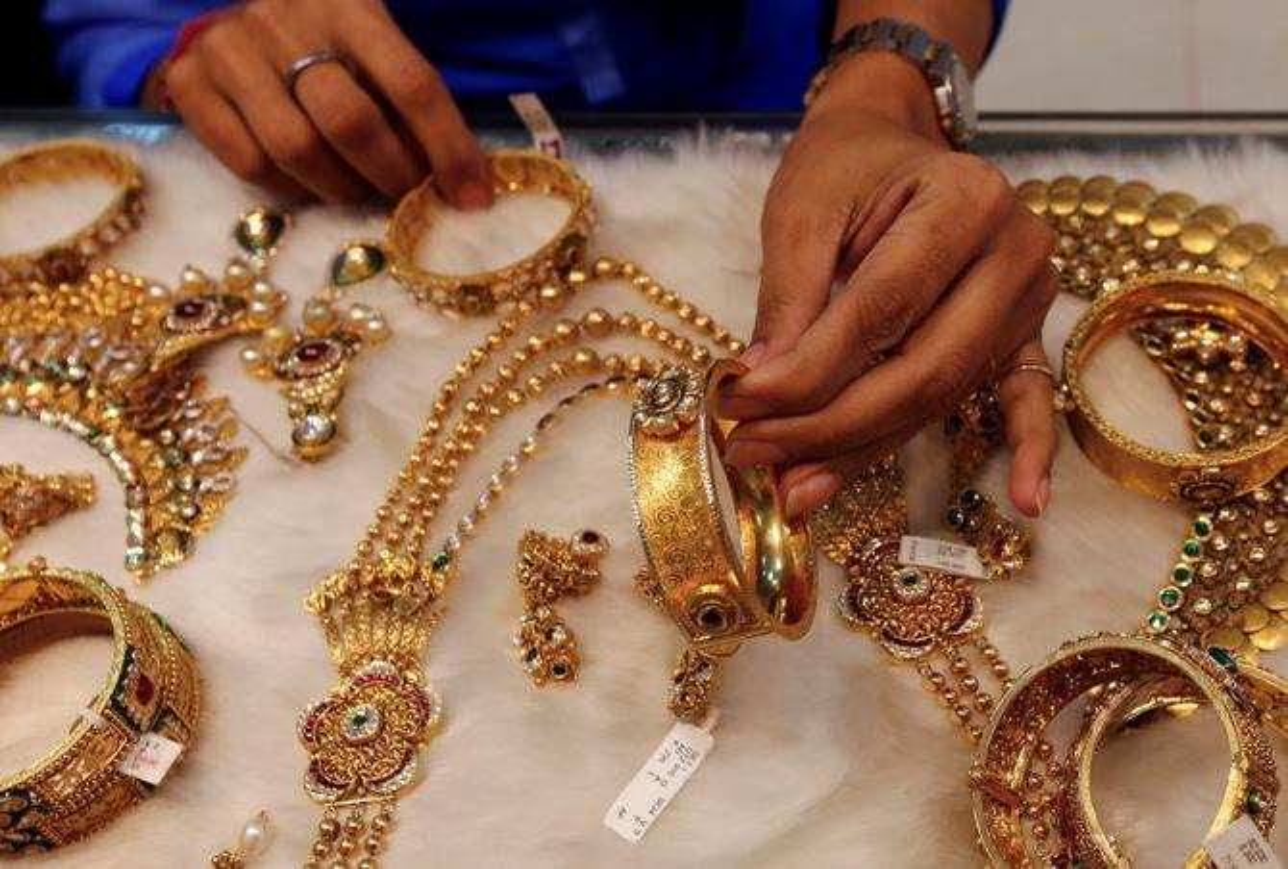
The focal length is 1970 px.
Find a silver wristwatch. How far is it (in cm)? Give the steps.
Position in the image: (925, 60)
Endpoints: (842, 35), (973, 102)
Apparent size = √((973 − 842)² + (102 − 35)²) = 147 px
Real size ≈ 4.3 cm
Distance = focal length × real size ÷ apparent size = 1970 × 4.3 ÷ 147 = 57.6 cm
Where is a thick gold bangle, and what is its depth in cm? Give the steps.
Position in the image: (700, 529)
Endpoints: (658, 375), (762, 633)
Apparent size = √((762 − 658)² + (633 − 375)²) = 278 px
Real size ≈ 6.6 cm
Distance = focal length × real size ÷ apparent size = 1970 × 6.6 ÷ 278 = 46.8 cm
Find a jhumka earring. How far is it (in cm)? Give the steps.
Position in the image: (322, 350)
Endpoints: (295, 450), (362, 243)
Apparent size = √((362 − 295)² + (450 − 243)²) = 218 px
Real size ≈ 6.6 cm
Distance = focal length × real size ÷ apparent size = 1970 × 6.6 ÷ 218 = 59.6 cm
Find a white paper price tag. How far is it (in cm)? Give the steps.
Position in the image: (660, 779)
Endpoints: (618, 833), (714, 712)
Apparent size = √((714 − 618)² + (833 − 712)²) = 154 px
Real size ≈ 3.9 cm
Distance = focal length × real size ÷ apparent size = 1970 × 3.9 ÷ 154 = 49.9 cm
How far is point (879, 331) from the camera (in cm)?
48.9
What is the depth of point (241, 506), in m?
0.568
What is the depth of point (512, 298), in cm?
60.4
